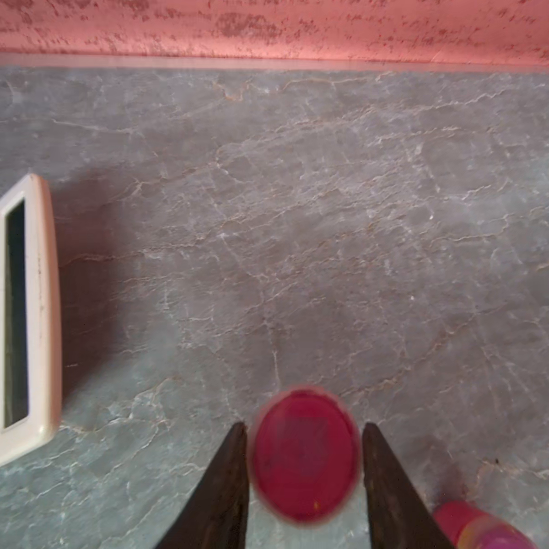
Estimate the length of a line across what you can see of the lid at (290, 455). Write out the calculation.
True span ≈ 2.9 cm
Opposite edges: (249, 455), (359, 455)
Span in pixels = 359 − 249 = 110 px
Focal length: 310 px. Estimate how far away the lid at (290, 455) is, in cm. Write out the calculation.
Depth = focal length × true span / span in pixels = 310 × 2.9 / 110 = 8.2 cm
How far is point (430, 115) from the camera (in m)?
0.264
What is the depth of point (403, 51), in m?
0.303
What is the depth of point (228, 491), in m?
0.070
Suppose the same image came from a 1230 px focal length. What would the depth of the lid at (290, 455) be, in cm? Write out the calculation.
Depth = focal length × true span / span in pixels = 1230 × 2.9 / 110 = 32.4 cm
